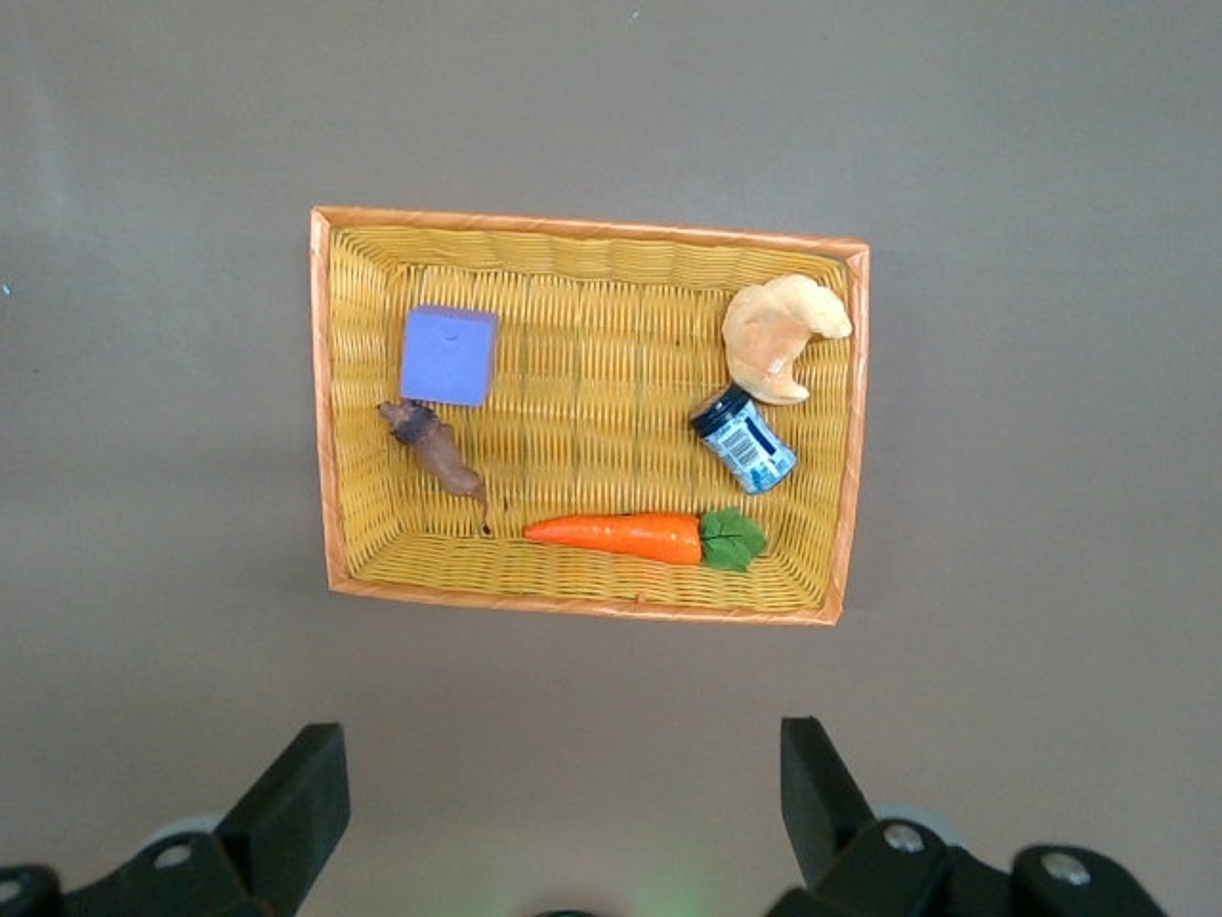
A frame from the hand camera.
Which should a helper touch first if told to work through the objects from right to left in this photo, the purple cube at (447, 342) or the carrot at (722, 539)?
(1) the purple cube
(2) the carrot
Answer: 2
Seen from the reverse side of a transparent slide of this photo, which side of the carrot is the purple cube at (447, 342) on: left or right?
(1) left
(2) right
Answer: 2
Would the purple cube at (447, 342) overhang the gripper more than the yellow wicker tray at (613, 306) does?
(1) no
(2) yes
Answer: 1
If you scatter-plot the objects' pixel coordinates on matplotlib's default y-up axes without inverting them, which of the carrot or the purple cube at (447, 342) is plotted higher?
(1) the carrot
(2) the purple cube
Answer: 1
